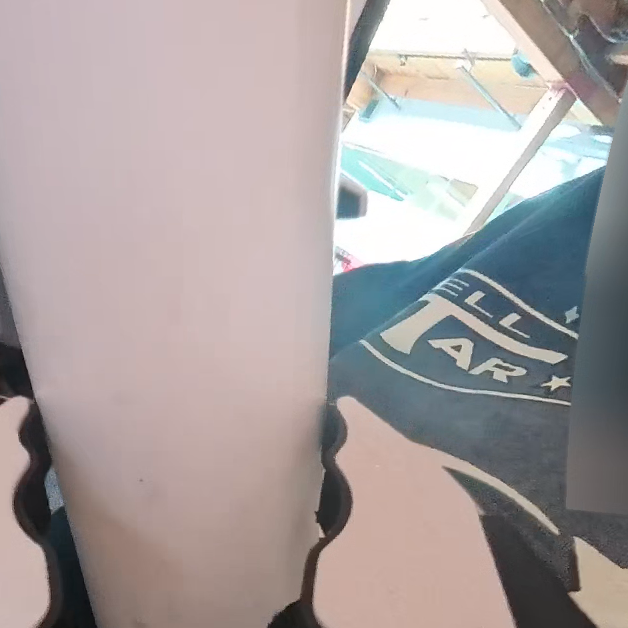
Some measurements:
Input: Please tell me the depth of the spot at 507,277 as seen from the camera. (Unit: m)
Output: ~0.317 metres
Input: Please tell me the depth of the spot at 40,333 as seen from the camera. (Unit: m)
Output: ~0.094 metres
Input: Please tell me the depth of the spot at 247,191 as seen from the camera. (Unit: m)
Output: ~0.090 metres
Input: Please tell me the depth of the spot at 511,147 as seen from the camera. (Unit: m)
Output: ~5.510 metres
